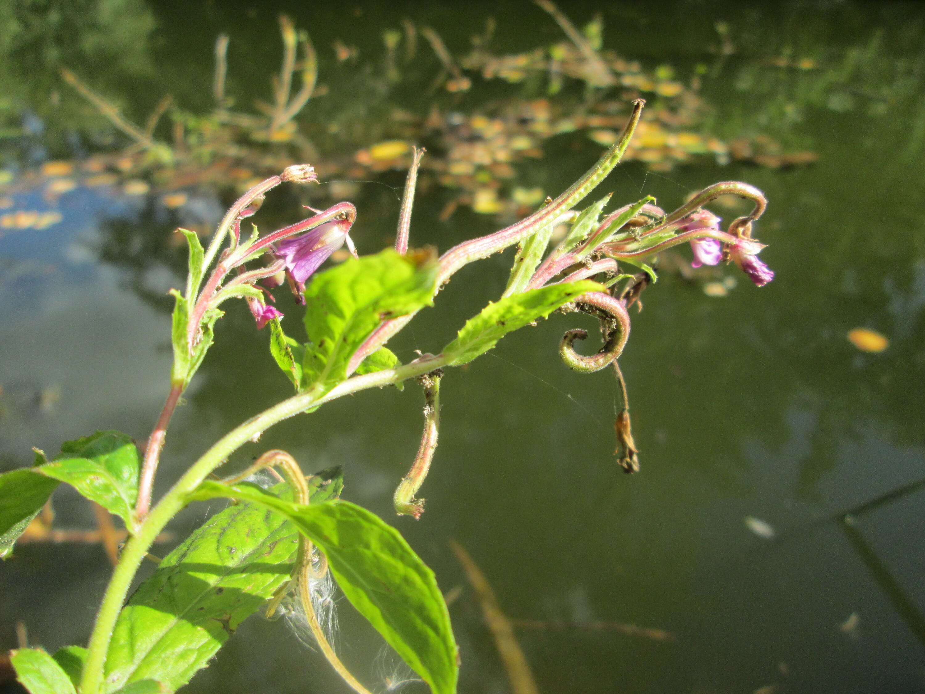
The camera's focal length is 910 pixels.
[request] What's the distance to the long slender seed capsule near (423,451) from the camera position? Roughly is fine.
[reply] 0.16 m
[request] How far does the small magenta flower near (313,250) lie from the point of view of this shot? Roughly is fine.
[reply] 0.16 m
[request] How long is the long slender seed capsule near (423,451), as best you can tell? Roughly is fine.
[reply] 0.03 m
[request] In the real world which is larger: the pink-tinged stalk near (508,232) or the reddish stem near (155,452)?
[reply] The pink-tinged stalk
